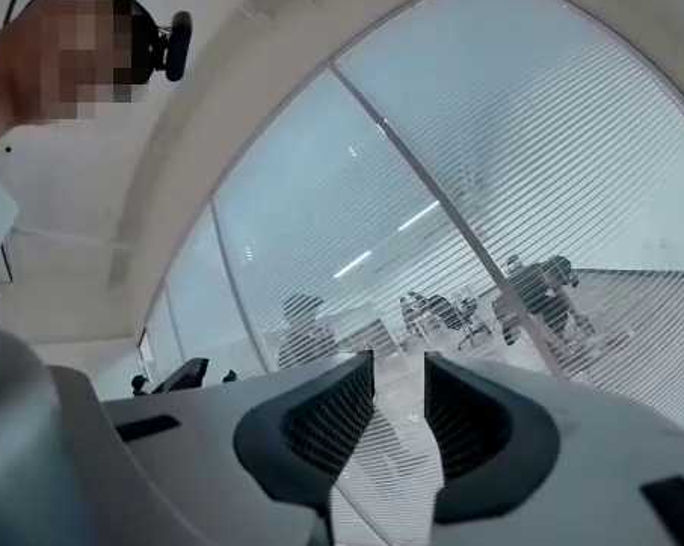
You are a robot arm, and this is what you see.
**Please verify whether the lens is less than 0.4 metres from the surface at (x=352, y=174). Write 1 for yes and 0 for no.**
0

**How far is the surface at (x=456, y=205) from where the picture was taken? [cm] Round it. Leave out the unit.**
54

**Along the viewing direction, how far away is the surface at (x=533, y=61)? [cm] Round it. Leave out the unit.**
35

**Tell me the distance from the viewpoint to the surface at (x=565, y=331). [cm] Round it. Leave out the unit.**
41

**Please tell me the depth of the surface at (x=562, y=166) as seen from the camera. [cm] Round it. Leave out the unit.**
38

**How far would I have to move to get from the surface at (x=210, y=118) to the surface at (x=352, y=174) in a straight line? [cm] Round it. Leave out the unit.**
99

